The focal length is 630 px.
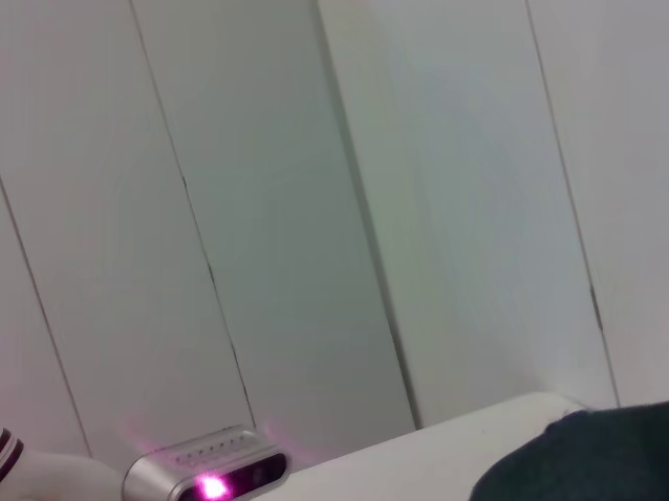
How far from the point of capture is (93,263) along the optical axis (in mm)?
1488

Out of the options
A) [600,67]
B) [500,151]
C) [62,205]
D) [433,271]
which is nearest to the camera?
[600,67]

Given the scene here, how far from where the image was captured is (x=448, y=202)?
0.92m

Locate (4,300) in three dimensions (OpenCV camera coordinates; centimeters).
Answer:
(-75.1, 11.4, 146.9)

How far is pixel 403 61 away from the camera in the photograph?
93.6cm

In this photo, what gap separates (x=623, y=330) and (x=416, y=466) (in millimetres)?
259

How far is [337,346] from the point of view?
1.57 m

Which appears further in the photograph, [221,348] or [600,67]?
[221,348]

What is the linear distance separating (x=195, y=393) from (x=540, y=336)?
0.99 m

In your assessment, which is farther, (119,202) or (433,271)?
(119,202)

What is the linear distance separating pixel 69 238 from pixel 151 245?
0.18m

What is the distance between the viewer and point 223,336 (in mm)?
1534

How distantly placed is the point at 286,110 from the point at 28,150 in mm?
586

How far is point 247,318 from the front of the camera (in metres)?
1.54

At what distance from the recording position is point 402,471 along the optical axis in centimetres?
69.0

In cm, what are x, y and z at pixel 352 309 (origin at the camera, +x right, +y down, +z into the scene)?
(4.5, 14.7, 156.4)

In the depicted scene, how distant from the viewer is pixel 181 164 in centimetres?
148.8

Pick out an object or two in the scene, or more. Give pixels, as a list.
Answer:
- bag [586, 460]
